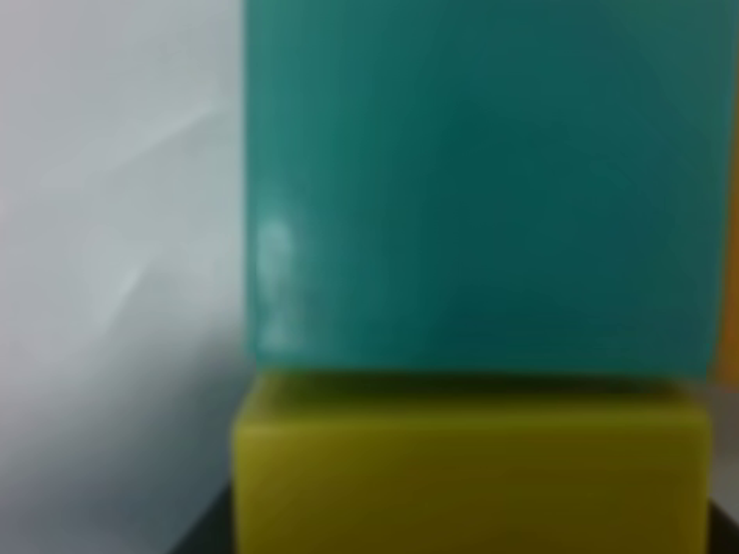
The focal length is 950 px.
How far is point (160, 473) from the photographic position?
120 millimetres

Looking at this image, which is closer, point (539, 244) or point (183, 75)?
point (539, 244)

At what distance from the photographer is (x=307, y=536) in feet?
0.272

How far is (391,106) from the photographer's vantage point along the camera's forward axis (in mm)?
75

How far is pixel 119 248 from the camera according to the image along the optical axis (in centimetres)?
11.6

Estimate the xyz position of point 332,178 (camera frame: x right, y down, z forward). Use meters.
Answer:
(-0.003, -0.008, 0.076)

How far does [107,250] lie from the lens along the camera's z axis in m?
0.116

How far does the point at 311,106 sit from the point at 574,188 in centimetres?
2.2

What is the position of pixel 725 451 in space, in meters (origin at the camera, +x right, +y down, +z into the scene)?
(0.045, 0.022, 0.119)

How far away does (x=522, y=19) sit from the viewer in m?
0.073

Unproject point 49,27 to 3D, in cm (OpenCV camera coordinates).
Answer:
(-3.7, -2.9, 11.2)

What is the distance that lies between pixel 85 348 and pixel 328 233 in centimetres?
5.3

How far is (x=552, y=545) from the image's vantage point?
3.24 inches

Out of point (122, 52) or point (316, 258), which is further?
point (122, 52)

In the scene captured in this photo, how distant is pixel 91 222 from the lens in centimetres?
11.6

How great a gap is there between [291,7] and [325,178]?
0.53 inches

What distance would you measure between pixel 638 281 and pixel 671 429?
14mm

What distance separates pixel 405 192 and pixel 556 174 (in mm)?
12

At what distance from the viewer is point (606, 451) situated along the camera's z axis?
0.081 m

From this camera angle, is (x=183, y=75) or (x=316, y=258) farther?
(x=183, y=75)
